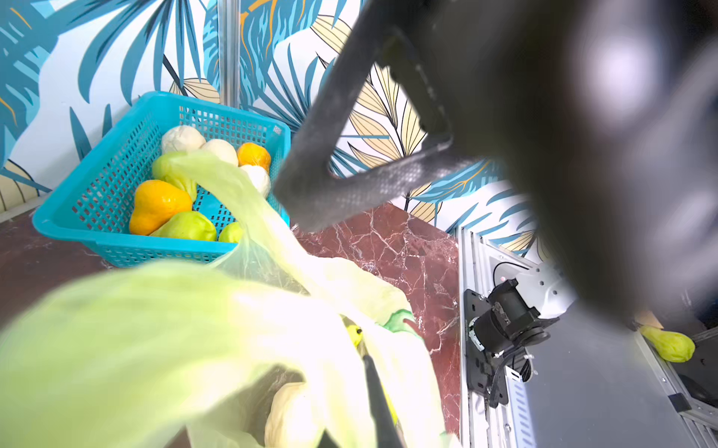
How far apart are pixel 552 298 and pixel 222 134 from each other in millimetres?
673

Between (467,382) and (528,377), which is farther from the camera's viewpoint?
(528,377)

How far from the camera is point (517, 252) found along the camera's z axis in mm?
744

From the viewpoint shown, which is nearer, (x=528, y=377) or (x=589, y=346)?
(x=528, y=377)

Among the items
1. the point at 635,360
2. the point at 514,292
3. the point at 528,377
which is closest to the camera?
the point at 514,292

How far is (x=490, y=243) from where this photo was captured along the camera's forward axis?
0.74m

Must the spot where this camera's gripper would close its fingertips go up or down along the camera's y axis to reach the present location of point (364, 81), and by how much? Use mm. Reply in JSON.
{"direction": "up", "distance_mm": 89}

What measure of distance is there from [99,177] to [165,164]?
0.318ft

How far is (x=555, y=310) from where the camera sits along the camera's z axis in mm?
356

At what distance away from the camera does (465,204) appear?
2.294ft

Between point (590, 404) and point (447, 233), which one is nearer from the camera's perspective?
point (590, 404)

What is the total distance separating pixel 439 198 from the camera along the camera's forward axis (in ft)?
2.33

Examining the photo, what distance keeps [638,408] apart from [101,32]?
3.870 feet

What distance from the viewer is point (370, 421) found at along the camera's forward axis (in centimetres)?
6.8

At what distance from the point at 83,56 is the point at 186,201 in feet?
0.85

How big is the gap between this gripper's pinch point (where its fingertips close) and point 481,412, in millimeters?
434

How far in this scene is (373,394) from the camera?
0.07m

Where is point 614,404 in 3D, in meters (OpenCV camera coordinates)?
(0.510, 0.339, 0.498)

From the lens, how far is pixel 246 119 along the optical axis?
21.72 inches

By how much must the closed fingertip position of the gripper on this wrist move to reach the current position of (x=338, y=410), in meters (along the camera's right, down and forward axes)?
(-0.006, -0.001, -0.025)

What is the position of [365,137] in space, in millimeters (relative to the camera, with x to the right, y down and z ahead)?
(19, -212, 670)

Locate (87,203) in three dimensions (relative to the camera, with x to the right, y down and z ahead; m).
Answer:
(-0.348, -0.023, 0.321)

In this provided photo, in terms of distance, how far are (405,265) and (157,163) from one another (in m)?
0.50

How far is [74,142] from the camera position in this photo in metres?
0.43

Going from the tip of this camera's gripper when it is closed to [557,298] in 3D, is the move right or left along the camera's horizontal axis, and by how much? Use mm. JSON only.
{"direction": "right", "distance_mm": 282}

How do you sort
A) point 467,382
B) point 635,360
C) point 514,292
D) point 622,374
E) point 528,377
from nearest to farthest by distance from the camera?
point 514,292 < point 467,382 < point 528,377 < point 622,374 < point 635,360

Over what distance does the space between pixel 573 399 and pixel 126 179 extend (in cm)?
86.5
